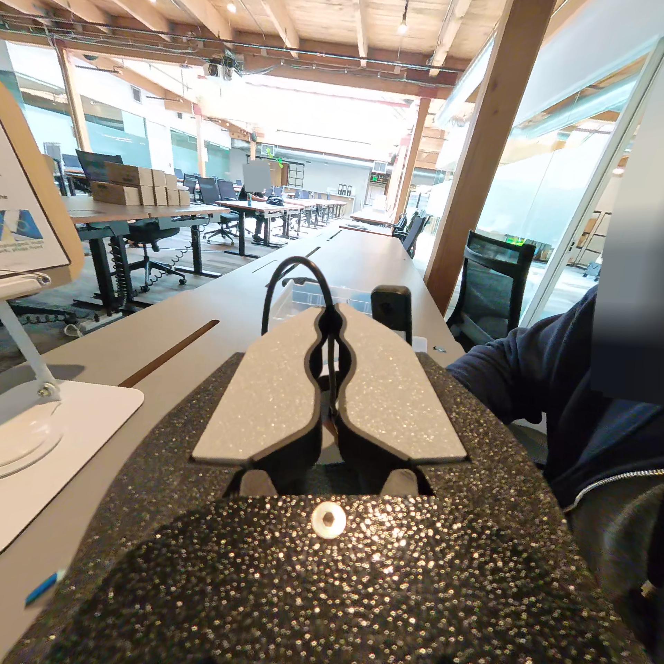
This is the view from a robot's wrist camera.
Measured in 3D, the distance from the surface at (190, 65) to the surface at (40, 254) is 685 centimeters.
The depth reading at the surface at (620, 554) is 25 centimeters.
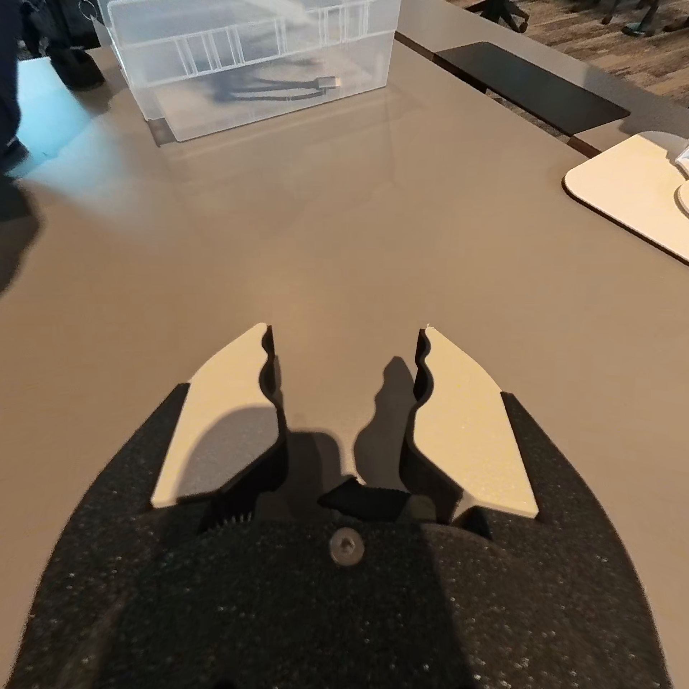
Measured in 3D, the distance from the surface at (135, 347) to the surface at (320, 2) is 35 centimeters.
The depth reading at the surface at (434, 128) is 32 centimeters.
